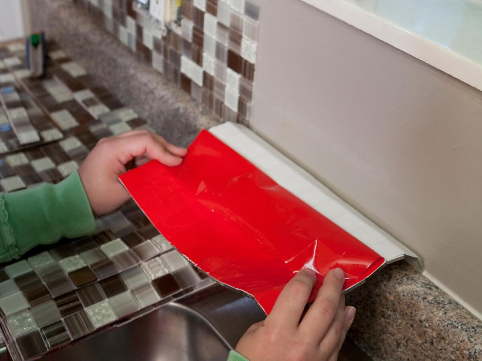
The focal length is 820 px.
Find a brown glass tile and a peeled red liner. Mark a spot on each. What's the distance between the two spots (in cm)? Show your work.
Brown glass tile: at (32, 288), depth ≈ 71.5 cm
Peeled red liner: at (242, 223), depth ≈ 69.8 cm
Gap in the image plane ≈ 19.2 cm
Depth gap = 71.5 - 69.8 = 1.7 cm
Straight-line distance = sqrt(gap in the image plane^2 + depth gap^2) = sqrt(19.2^2 + 1.7^2) = 19.3 cm
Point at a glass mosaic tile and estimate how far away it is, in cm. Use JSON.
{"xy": [101, 313], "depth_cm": 69.8}
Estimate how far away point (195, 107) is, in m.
0.874
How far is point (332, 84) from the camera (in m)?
0.693
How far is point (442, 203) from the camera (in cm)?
63.9
